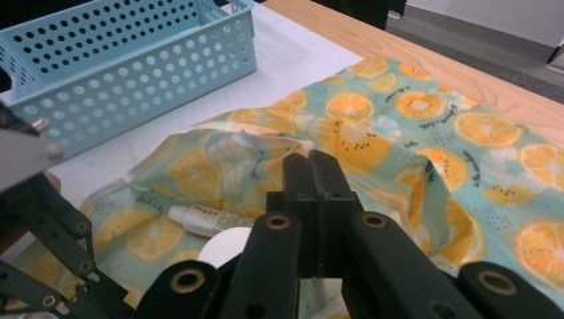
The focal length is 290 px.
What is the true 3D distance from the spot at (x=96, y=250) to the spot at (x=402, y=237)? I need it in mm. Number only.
241
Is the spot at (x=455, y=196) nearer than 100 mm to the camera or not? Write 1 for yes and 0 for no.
0
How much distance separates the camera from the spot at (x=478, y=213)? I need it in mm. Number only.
220
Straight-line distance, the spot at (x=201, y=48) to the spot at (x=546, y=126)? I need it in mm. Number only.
366
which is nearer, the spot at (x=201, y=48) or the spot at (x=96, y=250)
spot at (x=96, y=250)
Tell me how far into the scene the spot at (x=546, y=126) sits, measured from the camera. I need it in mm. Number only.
287
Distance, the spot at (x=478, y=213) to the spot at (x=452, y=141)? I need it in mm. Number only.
67
